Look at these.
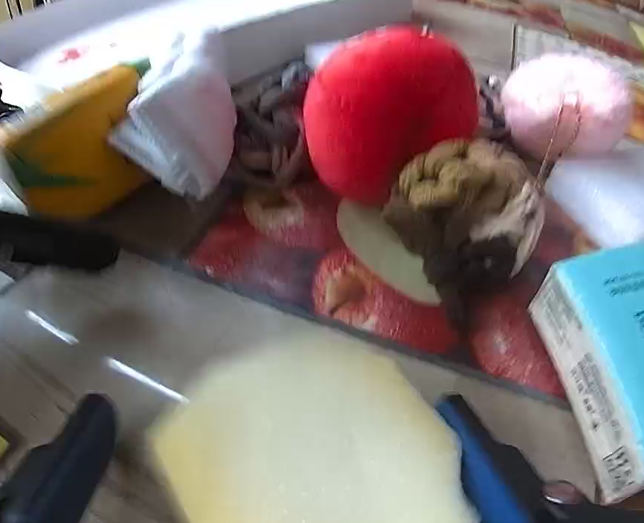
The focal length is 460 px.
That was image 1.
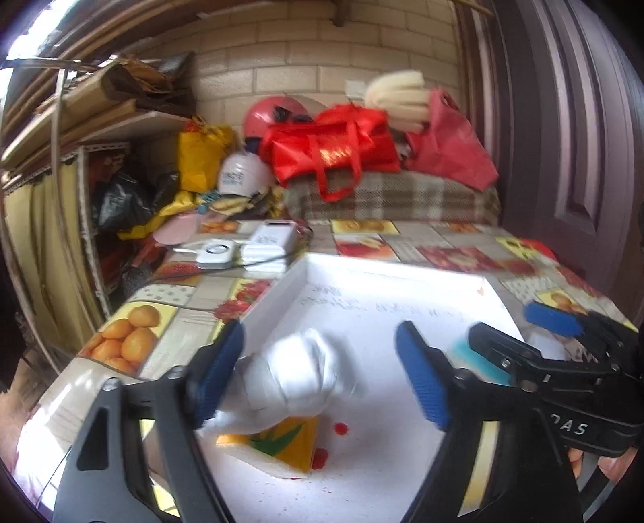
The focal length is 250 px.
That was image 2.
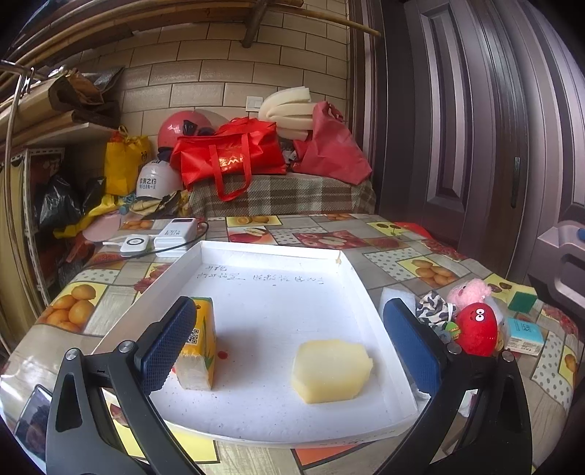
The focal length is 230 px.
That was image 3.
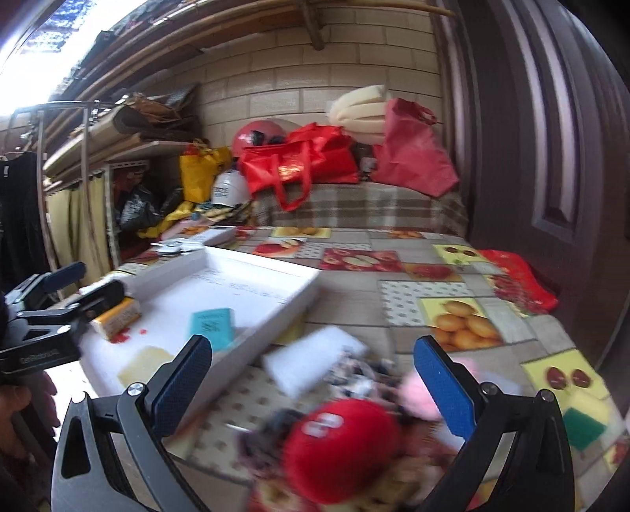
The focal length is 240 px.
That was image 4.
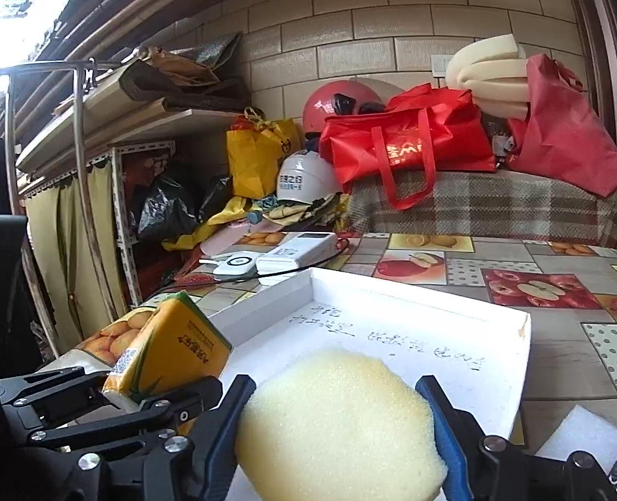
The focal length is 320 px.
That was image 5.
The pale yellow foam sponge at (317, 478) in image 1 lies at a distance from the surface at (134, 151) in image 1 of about 13.2cm.
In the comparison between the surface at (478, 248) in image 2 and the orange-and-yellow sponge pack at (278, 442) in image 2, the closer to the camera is the orange-and-yellow sponge pack at (278, 442) in image 2.
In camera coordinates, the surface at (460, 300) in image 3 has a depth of 23.2cm.
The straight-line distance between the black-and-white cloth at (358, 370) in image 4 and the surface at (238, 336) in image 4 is 14.9cm.
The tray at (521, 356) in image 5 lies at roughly 18.1cm from the camera.
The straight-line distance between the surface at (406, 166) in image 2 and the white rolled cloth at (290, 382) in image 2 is 86.6cm.
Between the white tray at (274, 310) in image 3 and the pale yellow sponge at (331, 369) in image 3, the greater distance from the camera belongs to the white tray.
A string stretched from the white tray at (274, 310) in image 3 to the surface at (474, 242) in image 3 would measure 77.9cm.
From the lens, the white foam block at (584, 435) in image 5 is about 11.5cm away.
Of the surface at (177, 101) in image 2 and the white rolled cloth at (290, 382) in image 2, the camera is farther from the surface at (177, 101) in image 2.
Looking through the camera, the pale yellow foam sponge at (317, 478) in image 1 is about 8.3cm away.
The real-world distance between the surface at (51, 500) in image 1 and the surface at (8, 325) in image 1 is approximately 9.8cm.
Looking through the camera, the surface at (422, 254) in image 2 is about 44.1cm away.
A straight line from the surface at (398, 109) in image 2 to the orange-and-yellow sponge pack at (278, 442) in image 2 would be 88.0cm long.
